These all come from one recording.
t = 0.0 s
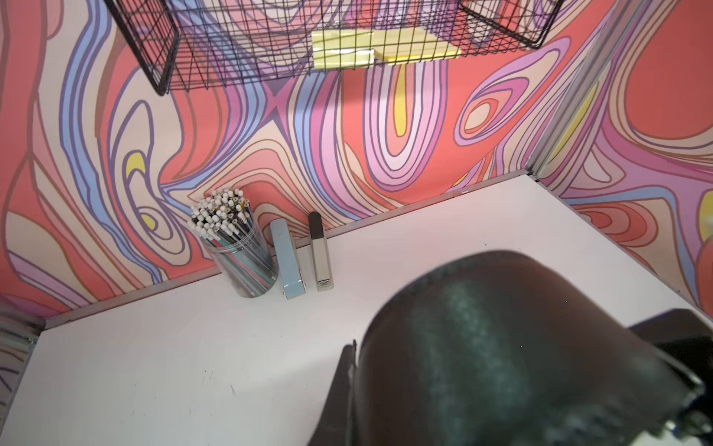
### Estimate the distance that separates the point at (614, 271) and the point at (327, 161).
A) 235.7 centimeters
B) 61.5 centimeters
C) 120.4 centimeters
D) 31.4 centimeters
B

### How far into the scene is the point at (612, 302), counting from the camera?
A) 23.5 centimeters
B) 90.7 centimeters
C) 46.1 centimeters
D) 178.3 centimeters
C

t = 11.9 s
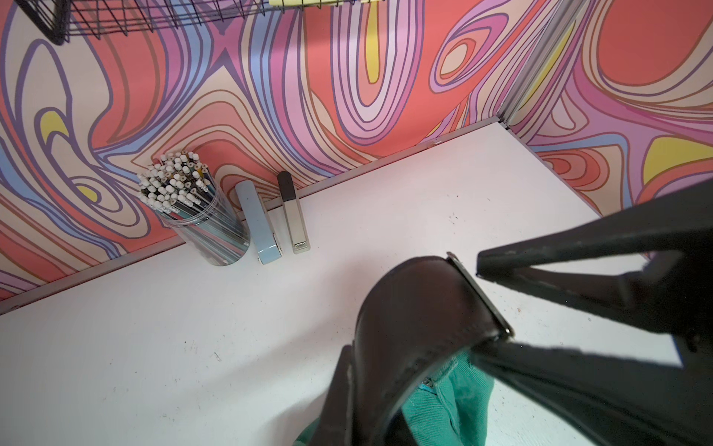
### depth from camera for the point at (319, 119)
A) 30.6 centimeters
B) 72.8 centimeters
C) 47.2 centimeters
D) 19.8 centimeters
C

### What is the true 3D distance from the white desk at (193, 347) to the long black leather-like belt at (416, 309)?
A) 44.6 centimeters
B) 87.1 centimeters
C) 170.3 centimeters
A

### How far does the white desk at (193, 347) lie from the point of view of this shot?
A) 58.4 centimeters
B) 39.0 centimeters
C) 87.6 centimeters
B

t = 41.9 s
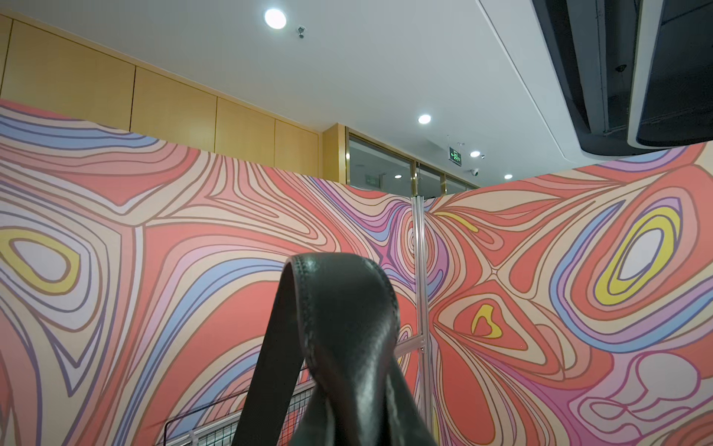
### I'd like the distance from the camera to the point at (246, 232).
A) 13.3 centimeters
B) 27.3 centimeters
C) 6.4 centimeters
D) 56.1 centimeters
D

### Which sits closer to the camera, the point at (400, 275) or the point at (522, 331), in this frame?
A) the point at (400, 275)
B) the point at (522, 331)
B

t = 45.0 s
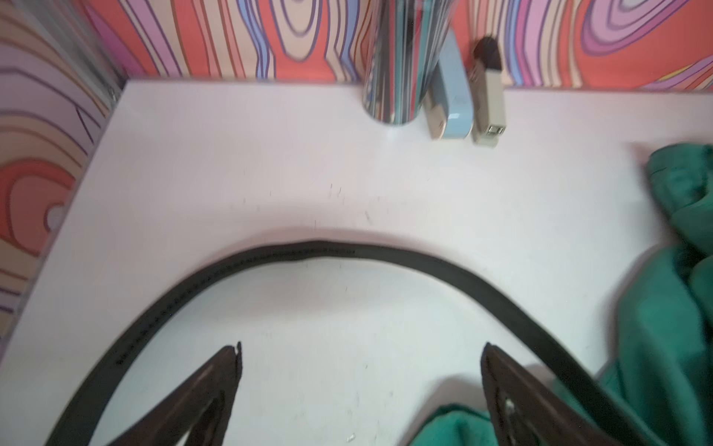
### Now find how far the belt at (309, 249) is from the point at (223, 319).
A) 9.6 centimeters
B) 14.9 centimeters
A

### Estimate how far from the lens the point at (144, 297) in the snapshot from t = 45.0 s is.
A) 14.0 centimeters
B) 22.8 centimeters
B

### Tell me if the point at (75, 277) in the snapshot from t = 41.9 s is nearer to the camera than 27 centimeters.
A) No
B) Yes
A

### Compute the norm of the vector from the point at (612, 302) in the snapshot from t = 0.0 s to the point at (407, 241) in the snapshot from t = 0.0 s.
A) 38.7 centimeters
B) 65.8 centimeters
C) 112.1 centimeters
A

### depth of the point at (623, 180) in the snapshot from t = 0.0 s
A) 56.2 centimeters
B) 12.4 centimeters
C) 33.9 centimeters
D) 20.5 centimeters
A

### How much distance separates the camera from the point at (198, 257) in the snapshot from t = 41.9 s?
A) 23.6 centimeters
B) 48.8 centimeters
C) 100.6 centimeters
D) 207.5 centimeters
B

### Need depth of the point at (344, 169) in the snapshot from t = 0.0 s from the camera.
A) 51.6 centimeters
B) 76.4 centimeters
A

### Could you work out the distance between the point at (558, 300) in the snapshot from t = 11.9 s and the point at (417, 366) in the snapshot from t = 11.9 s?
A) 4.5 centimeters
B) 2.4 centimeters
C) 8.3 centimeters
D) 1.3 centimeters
C

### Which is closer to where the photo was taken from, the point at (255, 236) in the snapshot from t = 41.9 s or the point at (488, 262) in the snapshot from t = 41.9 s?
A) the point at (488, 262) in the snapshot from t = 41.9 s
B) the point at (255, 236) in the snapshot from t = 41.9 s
B

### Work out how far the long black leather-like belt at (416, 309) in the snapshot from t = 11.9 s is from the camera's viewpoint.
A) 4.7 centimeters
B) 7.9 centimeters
B

